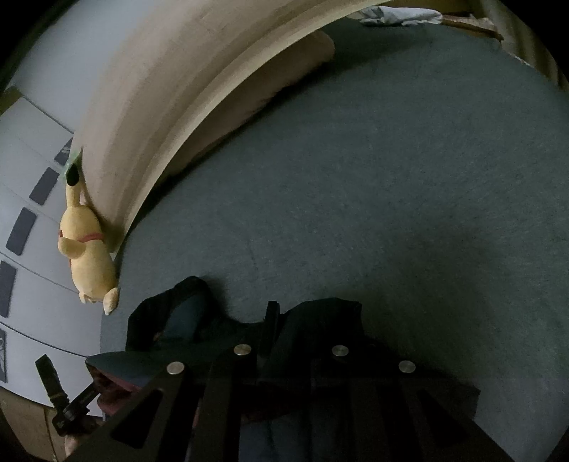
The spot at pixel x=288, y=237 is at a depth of 17 centimeters.
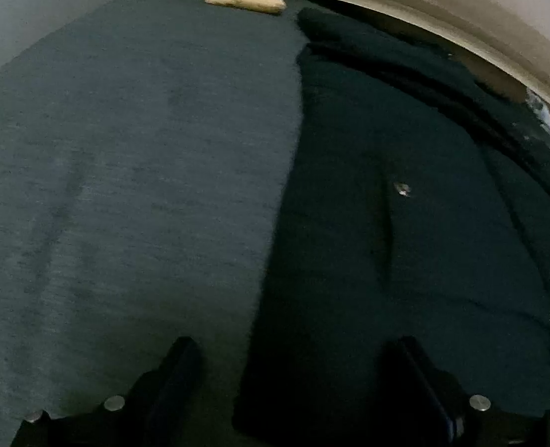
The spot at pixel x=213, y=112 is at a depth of 21 centimeters.
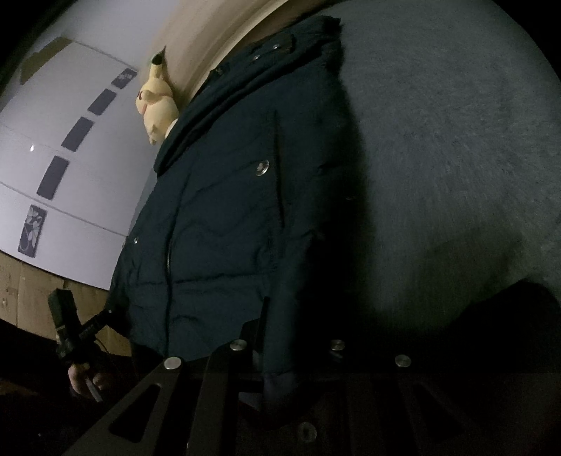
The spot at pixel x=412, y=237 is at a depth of 9 centimeters.
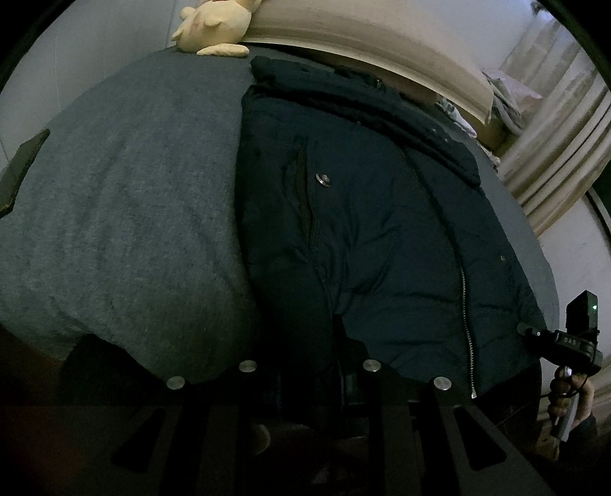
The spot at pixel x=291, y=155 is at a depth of 20 centimeters.
